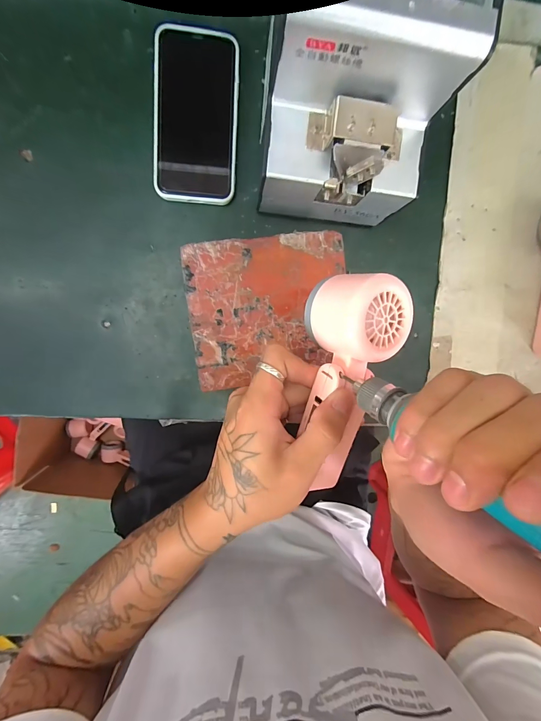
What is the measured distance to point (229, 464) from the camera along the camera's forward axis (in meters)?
0.22

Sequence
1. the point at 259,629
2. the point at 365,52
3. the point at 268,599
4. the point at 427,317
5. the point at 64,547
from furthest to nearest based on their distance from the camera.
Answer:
the point at 64,547 → the point at 427,317 → the point at 268,599 → the point at 259,629 → the point at 365,52

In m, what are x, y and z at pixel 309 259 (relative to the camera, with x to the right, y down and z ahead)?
(0.035, -0.092, 0.293)

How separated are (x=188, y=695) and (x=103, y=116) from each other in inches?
18.39

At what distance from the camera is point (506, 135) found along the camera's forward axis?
347 mm

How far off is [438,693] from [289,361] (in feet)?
0.82

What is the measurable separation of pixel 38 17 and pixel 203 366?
337 mm

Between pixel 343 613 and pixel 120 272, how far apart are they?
1.221 ft

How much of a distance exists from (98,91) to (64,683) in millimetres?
502

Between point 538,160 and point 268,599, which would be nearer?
point 268,599

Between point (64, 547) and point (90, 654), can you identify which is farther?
point (64, 547)

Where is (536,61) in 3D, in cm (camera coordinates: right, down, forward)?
(27.6, -31.1, 33.6)

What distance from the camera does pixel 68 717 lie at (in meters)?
0.23

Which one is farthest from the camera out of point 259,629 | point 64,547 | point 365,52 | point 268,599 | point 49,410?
point 64,547

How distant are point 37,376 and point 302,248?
0.29 metres

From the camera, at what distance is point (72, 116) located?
0.974 feet

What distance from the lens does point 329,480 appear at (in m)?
0.26

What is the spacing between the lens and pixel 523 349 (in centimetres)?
36.9

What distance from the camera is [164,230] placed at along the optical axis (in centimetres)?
31.4

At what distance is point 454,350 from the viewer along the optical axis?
1.192 ft

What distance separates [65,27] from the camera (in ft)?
0.93

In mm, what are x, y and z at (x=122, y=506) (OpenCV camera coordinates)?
(-208, 205, 454)

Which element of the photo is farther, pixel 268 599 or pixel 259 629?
pixel 268 599
